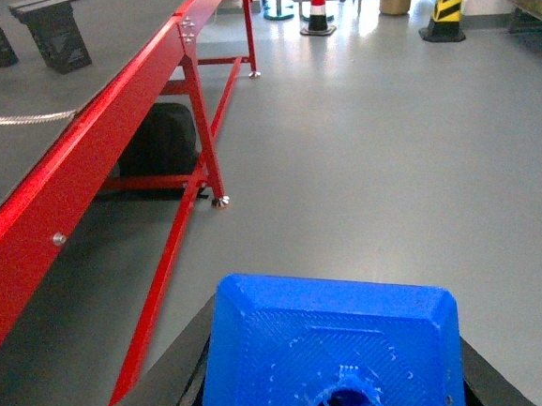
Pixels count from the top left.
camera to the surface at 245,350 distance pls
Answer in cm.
I'd estimate 6 centimeters.
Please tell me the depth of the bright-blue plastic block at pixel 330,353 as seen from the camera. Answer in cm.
Depth: 6 centimeters.
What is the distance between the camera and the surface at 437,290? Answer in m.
The camera is 0.07 meters from the surface at 437,290.
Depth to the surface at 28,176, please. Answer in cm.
56 centimeters or so.
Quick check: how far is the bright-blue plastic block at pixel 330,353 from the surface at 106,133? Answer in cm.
Best guess: 75 centimeters.
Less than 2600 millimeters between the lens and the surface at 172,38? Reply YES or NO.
YES
